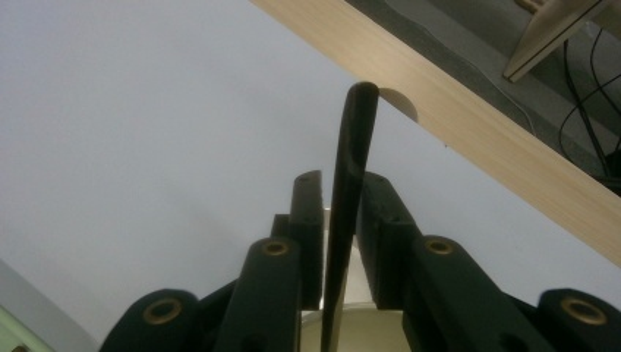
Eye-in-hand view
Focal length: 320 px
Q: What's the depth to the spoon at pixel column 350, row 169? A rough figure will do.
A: The z-distance from the camera to the spoon at pixel column 350, row 169 is 8cm.
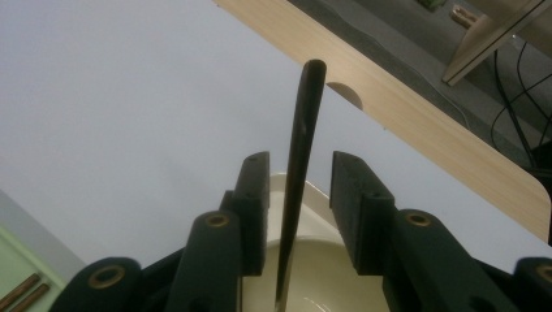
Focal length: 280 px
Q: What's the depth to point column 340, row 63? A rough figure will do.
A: The z-distance from the camera to point column 340, row 63 is 32cm.
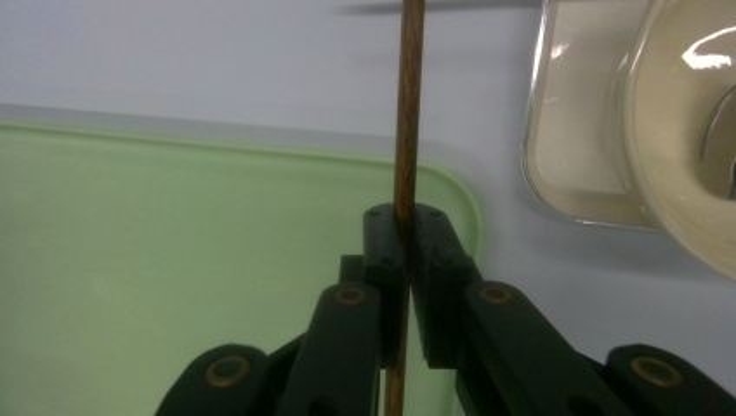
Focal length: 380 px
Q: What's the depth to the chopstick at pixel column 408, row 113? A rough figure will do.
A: The z-distance from the camera to the chopstick at pixel column 408, row 113 is 9cm.
